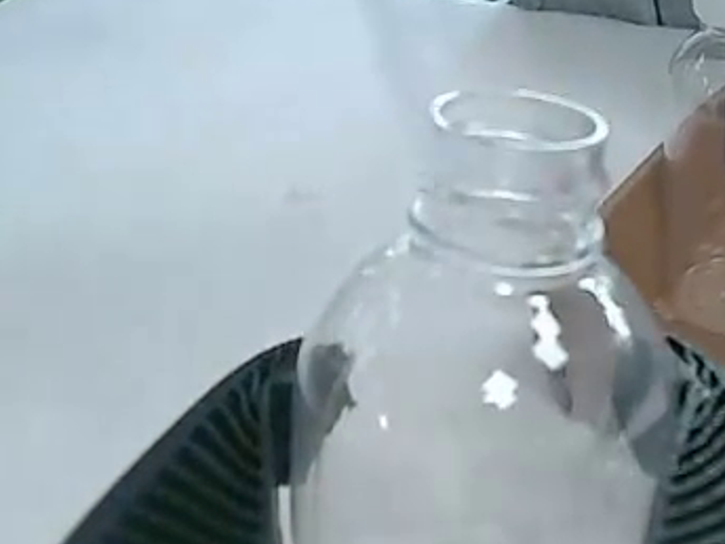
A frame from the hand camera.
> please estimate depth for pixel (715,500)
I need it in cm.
9.6
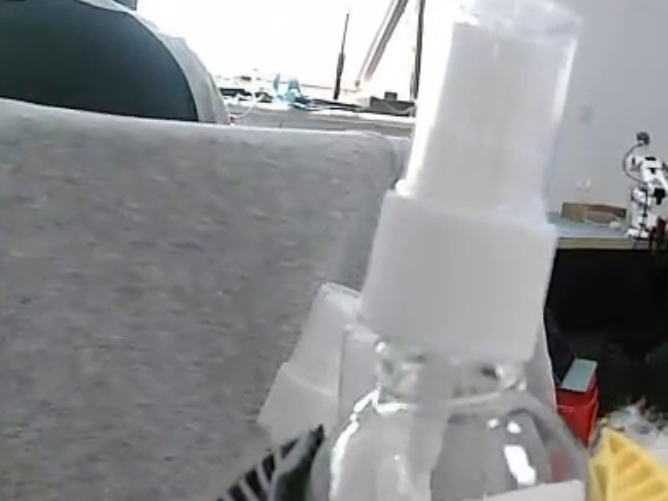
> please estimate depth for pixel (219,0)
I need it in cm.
256.6
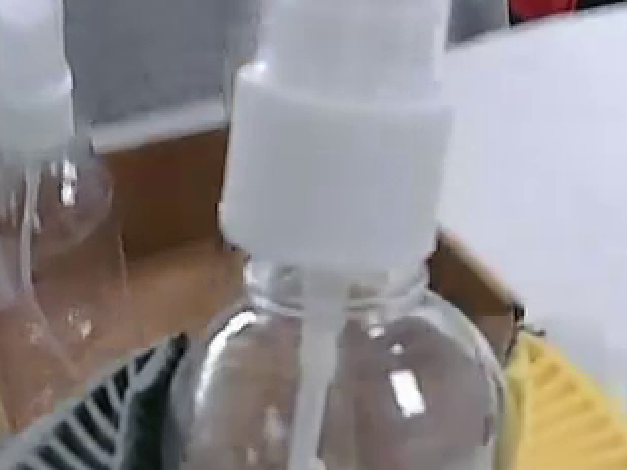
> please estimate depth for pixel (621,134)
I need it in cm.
46.6
